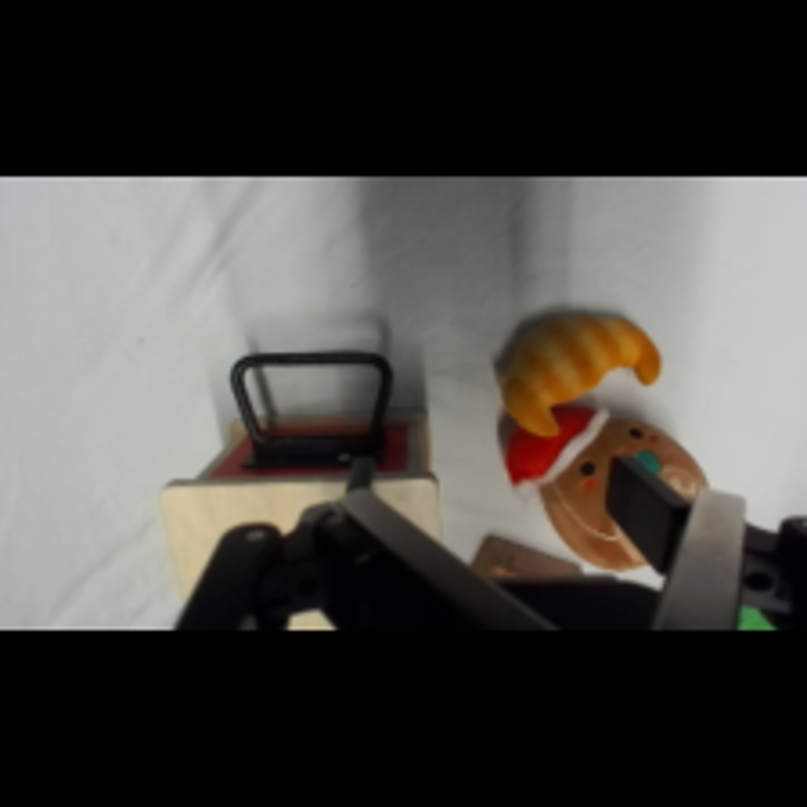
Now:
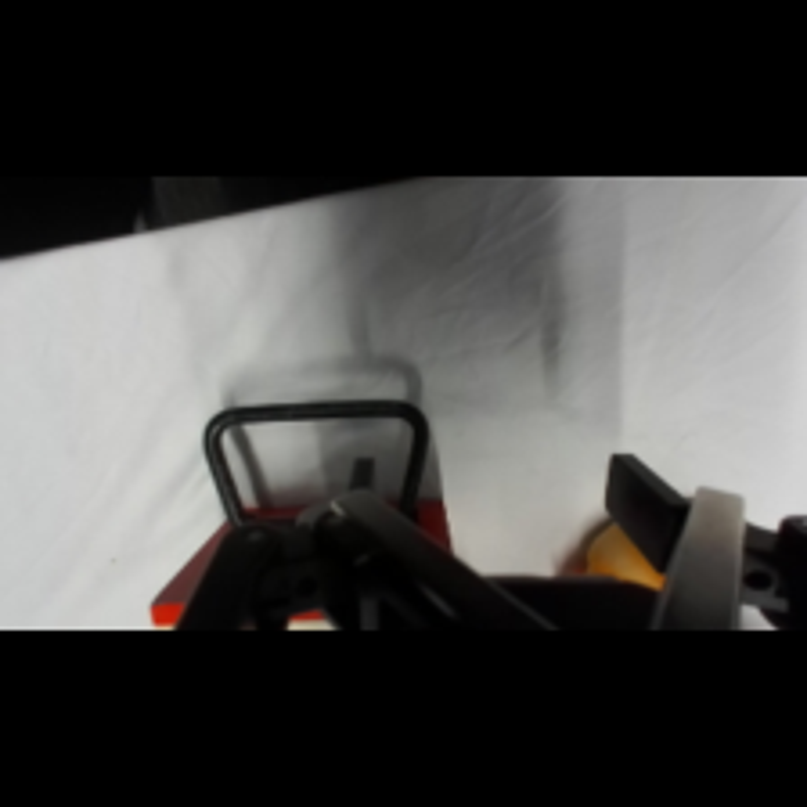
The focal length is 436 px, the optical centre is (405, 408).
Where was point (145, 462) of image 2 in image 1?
[172, 254]
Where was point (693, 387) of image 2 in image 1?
[603, 211]
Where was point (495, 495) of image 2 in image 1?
[448, 298]
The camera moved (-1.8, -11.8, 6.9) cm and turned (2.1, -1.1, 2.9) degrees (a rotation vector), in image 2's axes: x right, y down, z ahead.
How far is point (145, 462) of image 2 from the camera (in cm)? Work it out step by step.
Match in image 1: (172, 254)
Lens distortion: small
With the camera's turn undone = (172, 254) rotated by (-2.1, 1.1, -2.9) degrees = (178, 285)
Shift in y = 285 - 462 = -177 px
Pixels from centre = 285 - 408 = -123 px
Depth = (focal length × move down - pixels from centre × move ahead) / shift = (436 × (-11.8) - (-123) × 6.9) / (-177) = (-5144.8 - (-848.7)) / (-177) = -4296.1 / (-177) = 24.3 cm
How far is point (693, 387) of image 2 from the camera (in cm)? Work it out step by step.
Match in image 1: (603, 211)
Lens distortion: small
With the camera's turn undone = (603, 211) rotated by (-2.1, 1.1, -2.9) degrees = (600, 219)
Shift in y = 219 - 387 = -168 px
Pixels from centre = 219 - 408 = -189 px
Depth = (focal length × move down - pixels from centre × move ahead) / shift = (436 × (-11.8) - (-189) × 6.9) / (-168) = (-5144.8 - (-1304.1)) / (-168) = -3840.7 / (-168) = 22.9 cm
